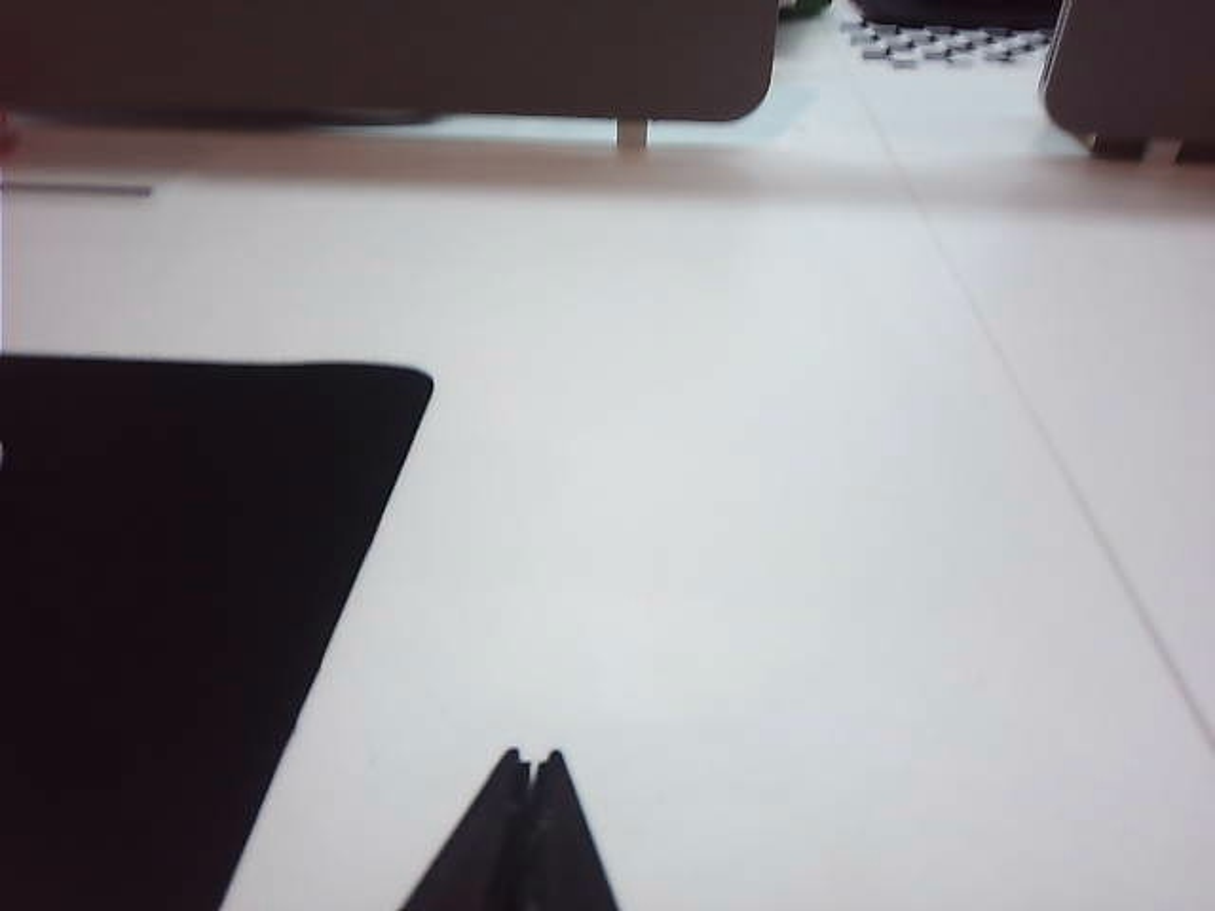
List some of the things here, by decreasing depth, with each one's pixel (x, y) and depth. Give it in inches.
gray desk divider panel: [619, 59], 24.7 in
gray desk divider panel: [1124, 74], 24.4 in
black mat: [183, 547], 12.3 in

